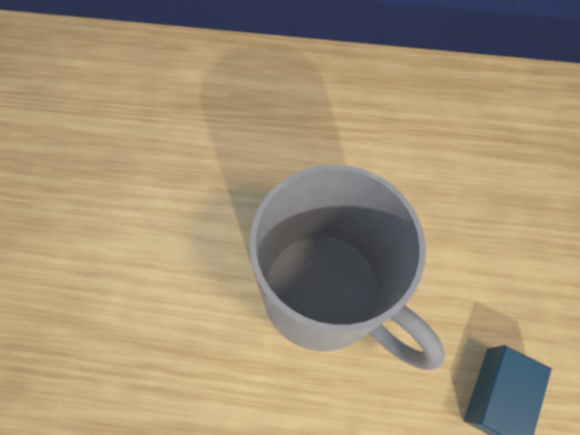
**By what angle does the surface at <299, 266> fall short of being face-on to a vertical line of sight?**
0 degrees

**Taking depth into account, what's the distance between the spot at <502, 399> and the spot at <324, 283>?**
129 mm

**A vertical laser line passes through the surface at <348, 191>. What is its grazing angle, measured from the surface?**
0 degrees

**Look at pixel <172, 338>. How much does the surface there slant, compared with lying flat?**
0 degrees

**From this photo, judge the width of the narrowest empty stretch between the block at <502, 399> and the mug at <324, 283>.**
47 mm

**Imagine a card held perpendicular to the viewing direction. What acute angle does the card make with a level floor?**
22 degrees

